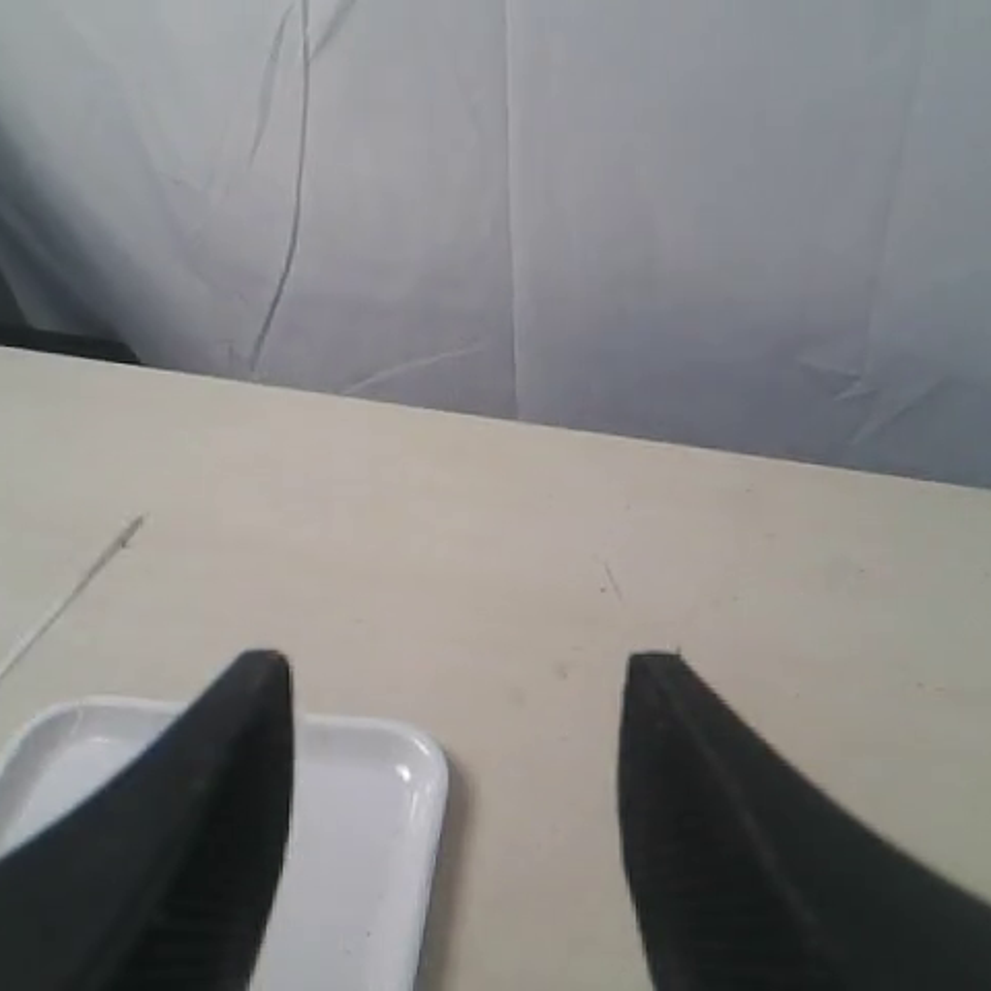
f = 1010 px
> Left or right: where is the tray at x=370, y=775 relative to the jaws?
left
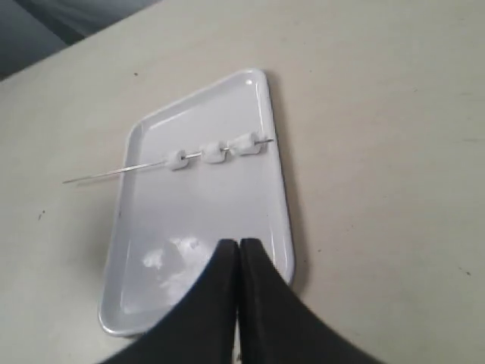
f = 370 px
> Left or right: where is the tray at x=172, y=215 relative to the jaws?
left
